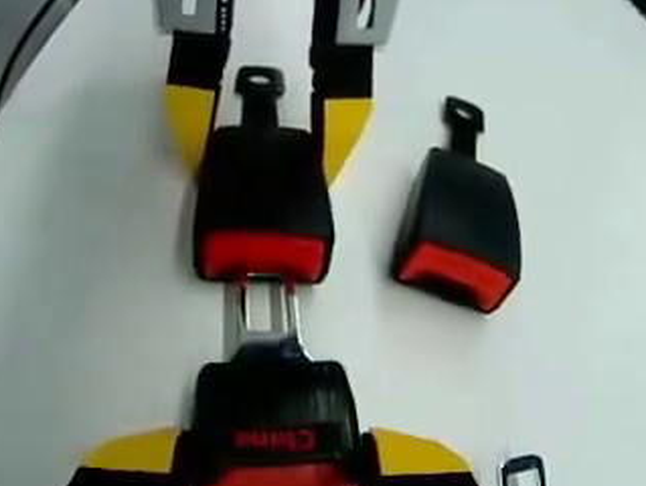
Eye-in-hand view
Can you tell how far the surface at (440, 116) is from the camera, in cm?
26.7cm
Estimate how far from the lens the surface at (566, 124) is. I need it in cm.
30.7cm
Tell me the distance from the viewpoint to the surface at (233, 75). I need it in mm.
251mm
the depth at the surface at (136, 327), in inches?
5.9in
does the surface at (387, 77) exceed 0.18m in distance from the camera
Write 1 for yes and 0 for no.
1
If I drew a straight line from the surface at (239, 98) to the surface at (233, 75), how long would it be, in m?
0.028m
